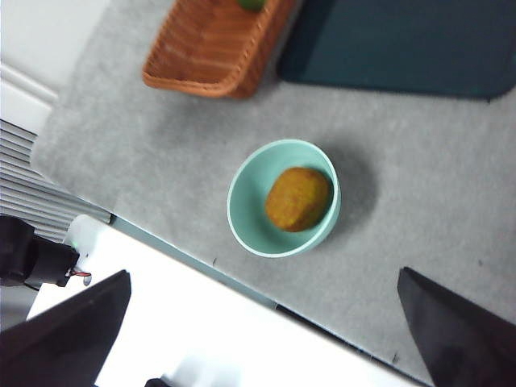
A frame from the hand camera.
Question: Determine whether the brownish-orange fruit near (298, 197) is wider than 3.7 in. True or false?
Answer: false

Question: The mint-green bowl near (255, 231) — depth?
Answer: 37.8 cm

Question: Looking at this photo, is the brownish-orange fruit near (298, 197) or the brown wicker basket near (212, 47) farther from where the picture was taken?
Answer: the brown wicker basket

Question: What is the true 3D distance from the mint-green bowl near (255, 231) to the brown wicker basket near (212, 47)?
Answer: 31.7 cm

